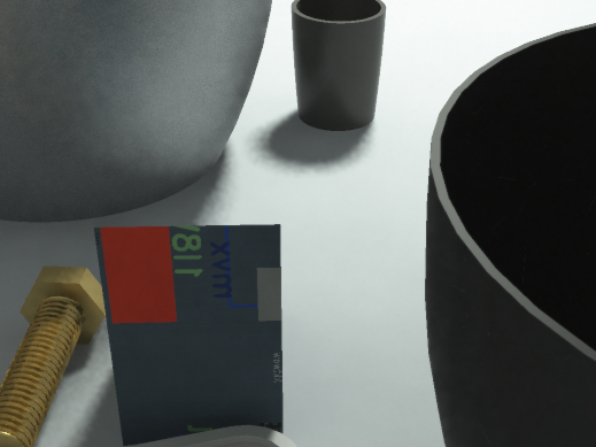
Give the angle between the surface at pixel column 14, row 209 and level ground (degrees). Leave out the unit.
64

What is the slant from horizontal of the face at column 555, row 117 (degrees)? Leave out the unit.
87

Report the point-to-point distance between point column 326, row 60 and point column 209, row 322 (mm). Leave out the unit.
266

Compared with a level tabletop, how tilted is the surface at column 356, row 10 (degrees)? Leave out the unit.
88

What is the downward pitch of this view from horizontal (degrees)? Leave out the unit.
31

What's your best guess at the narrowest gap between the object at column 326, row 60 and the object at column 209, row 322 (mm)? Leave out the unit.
183

